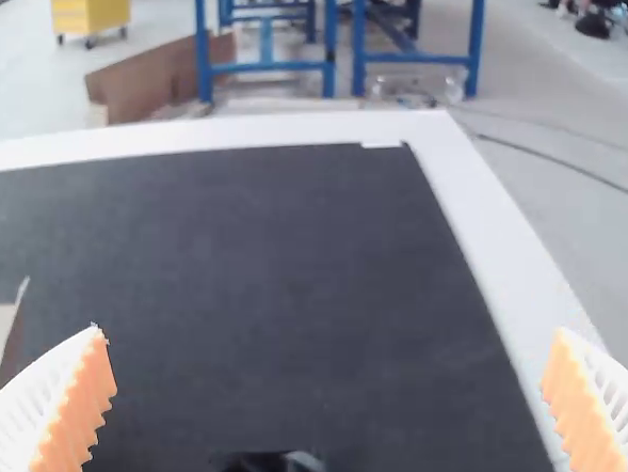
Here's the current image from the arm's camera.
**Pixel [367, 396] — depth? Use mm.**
Estimated at 515 millimetres.

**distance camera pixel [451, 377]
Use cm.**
Depth: 53.2 centimetres.

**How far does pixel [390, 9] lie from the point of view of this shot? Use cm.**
Maybe 386.8 centimetres.

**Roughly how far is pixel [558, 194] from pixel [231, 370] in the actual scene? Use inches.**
Best guess: 83.6 inches.

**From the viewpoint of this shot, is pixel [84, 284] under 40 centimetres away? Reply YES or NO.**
NO

